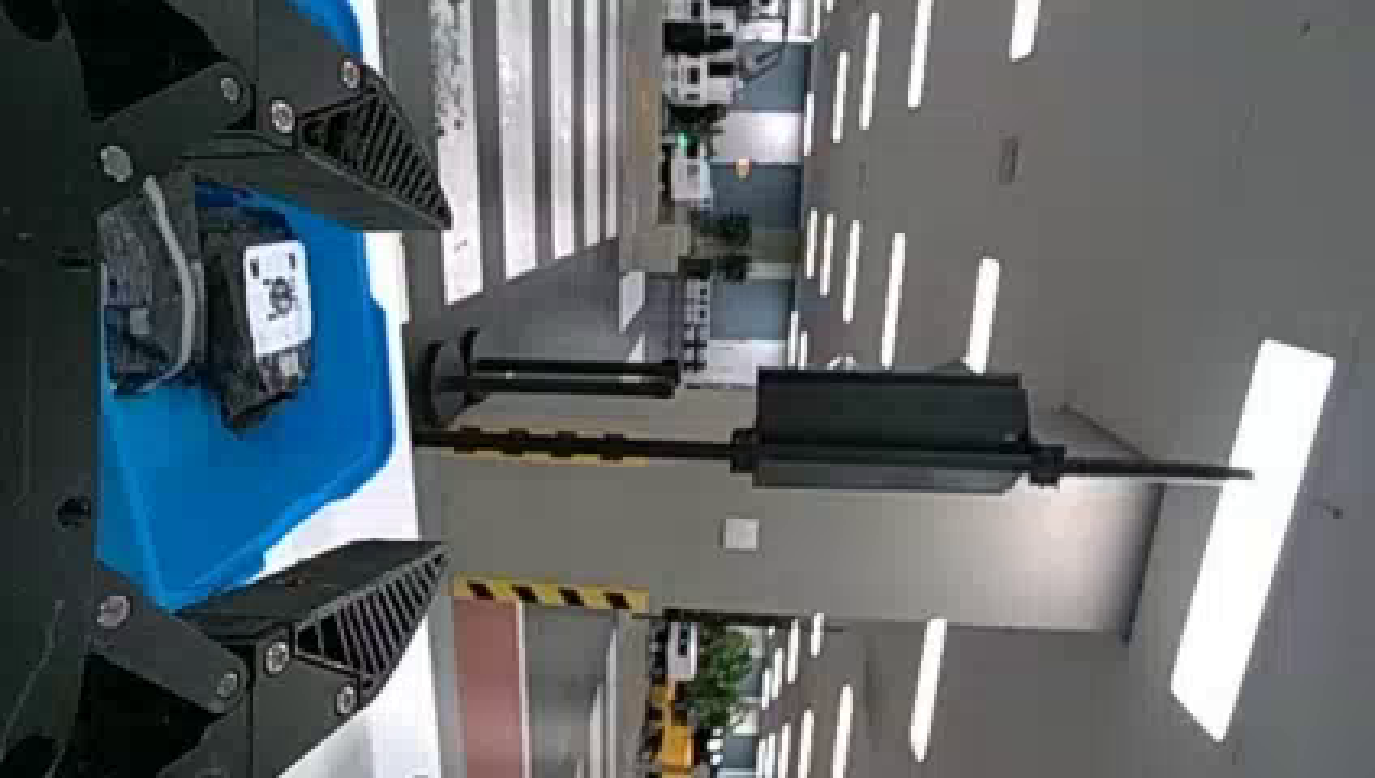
A ruler laid along the white label at x=274, y=264 would read about 2.6 inches.
